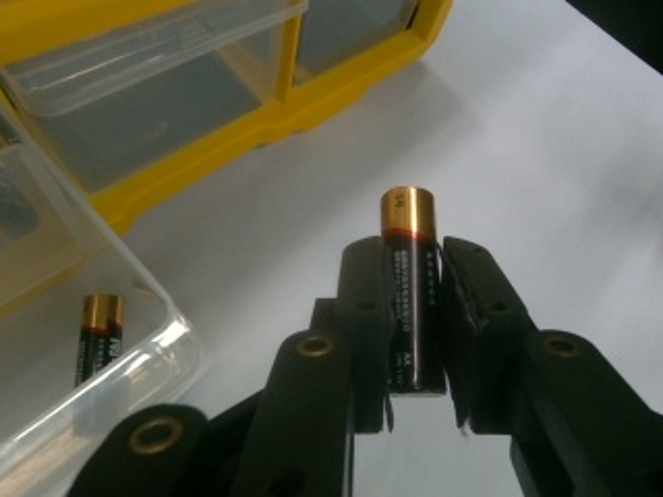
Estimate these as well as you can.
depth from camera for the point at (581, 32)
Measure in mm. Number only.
395

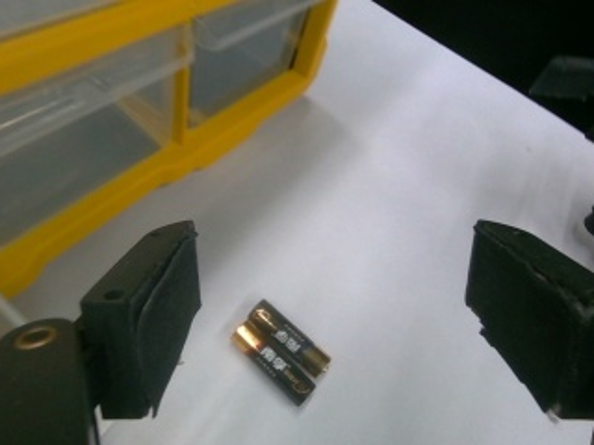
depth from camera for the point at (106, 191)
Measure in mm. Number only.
215

